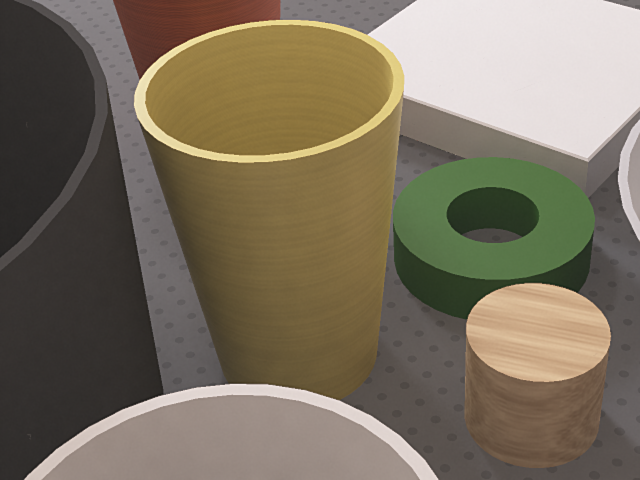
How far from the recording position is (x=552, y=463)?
0.325 meters

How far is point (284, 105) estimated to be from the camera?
34.7 centimetres

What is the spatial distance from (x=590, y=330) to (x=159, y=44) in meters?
0.192

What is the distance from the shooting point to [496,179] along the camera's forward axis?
1.331 ft

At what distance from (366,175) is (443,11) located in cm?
23.2

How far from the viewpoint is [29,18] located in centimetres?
32.8

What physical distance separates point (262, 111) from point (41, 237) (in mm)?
121

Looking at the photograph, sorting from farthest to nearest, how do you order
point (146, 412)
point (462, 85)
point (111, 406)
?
1. point (462, 85)
2. point (111, 406)
3. point (146, 412)

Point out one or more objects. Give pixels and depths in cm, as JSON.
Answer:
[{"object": "cylinder", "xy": [535, 374], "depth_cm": 30.6}]

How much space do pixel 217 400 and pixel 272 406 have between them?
0.011 meters

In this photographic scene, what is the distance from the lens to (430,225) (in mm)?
387

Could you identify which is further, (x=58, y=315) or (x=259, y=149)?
(x=259, y=149)

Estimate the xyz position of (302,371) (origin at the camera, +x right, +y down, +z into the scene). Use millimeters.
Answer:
(-5, 40, 337)

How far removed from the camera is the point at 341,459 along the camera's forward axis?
226 mm

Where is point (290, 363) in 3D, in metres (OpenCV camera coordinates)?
(-0.009, 0.037, 0.333)

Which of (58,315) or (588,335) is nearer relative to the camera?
(58,315)

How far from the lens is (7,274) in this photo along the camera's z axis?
23.3 cm

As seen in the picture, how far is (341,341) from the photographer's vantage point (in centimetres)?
33.3
